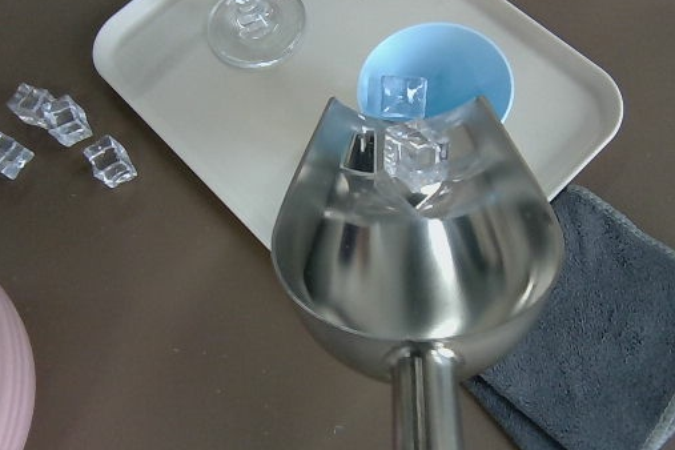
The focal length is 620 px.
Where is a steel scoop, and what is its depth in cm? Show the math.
Location: (418, 273)
Endpoints: (331, 353), (562, 242)
Size in pixels = sqrt((562 - 331)^2 + (353 - 242)^2) = 256 px
Real size ≈ 7.0 cm
Depth = focal length * real size / size in pixels = 620 * 7.0 / 256 = 17.0 cm
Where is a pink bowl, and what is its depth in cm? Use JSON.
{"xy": [3, 400], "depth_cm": 27.6}
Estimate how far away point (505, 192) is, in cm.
18.1
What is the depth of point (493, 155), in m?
0.19
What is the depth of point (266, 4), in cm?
41.9
